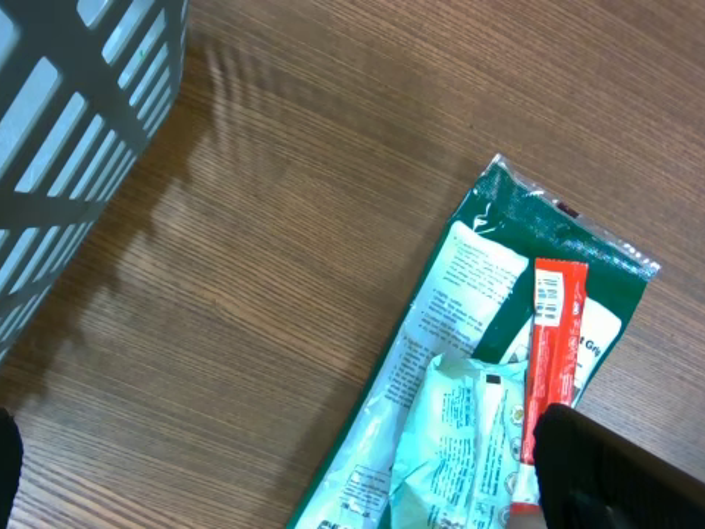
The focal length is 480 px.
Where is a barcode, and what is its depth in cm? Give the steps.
Position in the image: (548, 279)
Edge pixels: (549, 271), (549, 325)
Span in pixels = 325 − 271 = 54 px
True span ≈ 3.2 cm
Distance from the camera = focal length × true span ÷ span in pixels = 480 × 3.2 ÷ 54 = 28.4 cm
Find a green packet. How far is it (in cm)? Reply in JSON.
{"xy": [513, 225], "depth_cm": 29.1}
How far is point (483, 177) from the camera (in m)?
0.289
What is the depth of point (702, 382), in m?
0.326
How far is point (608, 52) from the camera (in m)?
0.304
